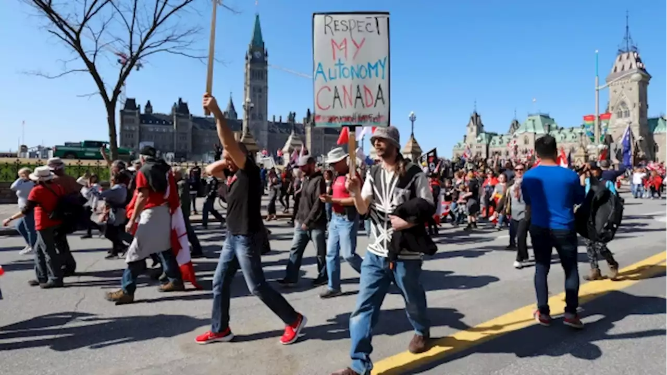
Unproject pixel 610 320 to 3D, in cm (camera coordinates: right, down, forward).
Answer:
(283, 135, 452)

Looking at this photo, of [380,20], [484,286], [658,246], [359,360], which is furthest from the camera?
[658,246]

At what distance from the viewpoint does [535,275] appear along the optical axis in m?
4.41

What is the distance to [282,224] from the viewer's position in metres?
14.2

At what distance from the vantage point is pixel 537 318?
14.6 feet

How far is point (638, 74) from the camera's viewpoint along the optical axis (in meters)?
21.2

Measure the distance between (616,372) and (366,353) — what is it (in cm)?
193

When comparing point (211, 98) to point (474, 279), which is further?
point (474, 279)

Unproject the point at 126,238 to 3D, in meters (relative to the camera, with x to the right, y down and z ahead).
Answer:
(-3.51, 0.87, 7.51)

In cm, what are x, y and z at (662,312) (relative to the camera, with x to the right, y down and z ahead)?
(352, 134, 474)

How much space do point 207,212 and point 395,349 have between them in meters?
9.80

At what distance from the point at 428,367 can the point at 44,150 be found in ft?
214

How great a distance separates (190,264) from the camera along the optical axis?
5.99 metres

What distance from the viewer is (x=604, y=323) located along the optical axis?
441cm

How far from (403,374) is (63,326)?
3.58 m

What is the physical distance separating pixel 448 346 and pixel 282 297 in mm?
1538

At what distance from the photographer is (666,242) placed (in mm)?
9531

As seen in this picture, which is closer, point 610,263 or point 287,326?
point 287,326

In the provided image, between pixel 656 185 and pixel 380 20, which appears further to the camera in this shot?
pixel 656 185

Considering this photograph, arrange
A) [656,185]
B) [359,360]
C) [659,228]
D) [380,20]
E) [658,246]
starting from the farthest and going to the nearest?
[656,185]
[659,228]
[658,246]
[380,20]
[359,360]

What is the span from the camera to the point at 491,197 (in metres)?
13.9

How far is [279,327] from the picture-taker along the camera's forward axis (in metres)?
4.43

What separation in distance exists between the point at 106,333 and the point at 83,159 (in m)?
43.5
